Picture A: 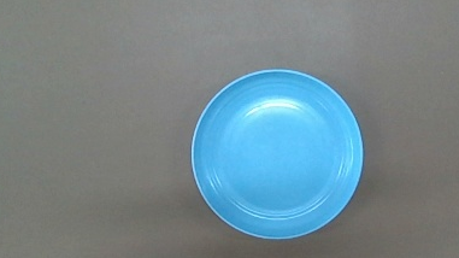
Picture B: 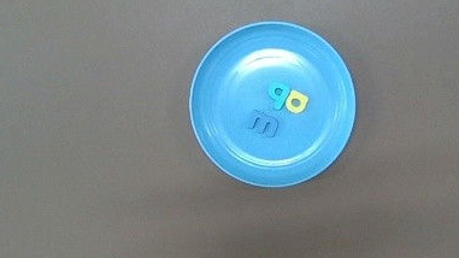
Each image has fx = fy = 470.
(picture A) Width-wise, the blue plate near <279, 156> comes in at 198 millimetres.
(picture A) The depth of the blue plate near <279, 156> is 557 millimetres.
